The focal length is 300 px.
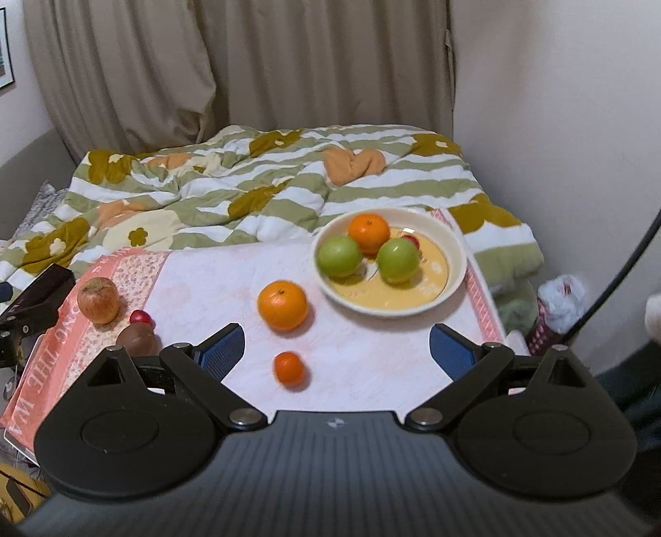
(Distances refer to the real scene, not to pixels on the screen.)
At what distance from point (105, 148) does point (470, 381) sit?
6.152ft

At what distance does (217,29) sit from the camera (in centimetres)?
104.8

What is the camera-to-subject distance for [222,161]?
1.12 metres

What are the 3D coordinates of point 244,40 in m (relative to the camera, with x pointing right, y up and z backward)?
(-0.403, 0.957, -1.100)

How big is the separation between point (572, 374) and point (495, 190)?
3.777ft

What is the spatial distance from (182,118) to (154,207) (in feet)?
2.00

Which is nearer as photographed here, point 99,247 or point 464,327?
point 464,327

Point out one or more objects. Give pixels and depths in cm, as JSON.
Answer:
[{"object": "small orange", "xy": [289, 368], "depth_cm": 28.2}, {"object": "wall", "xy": [558, 124], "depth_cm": 61.1}, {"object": "bowl", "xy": [455, 264], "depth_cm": 37.8}]

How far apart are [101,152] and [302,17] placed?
1063mm

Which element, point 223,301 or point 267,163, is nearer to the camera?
point 223,301

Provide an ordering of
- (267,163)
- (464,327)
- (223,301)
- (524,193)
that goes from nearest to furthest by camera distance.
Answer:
1. (464,327)
2. (223,301)
3. (524,193)
4. (267,163)

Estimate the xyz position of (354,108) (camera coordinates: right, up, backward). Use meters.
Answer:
(0.095, 0.715, -1.403)

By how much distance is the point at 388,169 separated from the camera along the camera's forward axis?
0.98 m

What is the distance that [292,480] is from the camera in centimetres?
4.0

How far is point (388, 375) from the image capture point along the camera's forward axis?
29.8cm

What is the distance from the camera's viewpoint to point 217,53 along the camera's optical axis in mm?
1117

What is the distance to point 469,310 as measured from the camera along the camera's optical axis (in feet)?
1.13

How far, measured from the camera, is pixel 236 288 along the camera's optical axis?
403 millimetres
